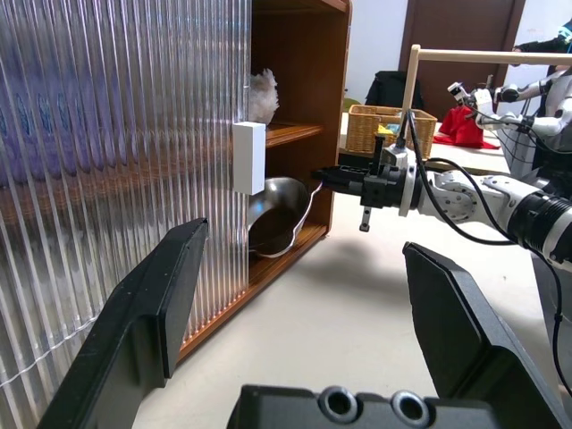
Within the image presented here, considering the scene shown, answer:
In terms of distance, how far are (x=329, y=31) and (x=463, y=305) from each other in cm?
41.2

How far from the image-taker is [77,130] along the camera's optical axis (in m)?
0.17

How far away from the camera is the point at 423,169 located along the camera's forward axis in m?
0.40

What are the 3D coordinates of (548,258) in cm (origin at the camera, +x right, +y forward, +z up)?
(25.6, 34.0, -4.2)

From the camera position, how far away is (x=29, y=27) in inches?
5.72

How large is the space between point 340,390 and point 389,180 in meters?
0.38

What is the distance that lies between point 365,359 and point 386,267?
0.524 feet

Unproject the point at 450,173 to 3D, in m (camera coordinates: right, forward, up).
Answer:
(0.191, 0.407, 0.049)

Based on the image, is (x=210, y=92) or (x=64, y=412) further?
(x=210, y=92)

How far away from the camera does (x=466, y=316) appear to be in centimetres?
7.4

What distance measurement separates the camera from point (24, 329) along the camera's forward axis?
0.17 meters

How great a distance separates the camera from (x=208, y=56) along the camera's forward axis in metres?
0.24

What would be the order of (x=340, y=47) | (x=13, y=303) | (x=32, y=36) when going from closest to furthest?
(x=32, y=36)
(x=13, y=303)
(x=340, y=47)

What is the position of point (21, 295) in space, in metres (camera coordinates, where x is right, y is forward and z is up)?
(-0.129, 0.169, -0.039)

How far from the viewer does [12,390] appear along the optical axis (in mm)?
177

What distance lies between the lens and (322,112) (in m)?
0.45

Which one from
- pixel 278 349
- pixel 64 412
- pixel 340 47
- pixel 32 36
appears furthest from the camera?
pixel 340 47

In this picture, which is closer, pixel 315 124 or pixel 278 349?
pixel 278 349

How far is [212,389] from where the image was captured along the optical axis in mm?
273

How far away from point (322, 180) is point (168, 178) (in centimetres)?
25.0

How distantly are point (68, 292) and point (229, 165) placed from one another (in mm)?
145

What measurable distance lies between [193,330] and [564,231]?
0.35 meters
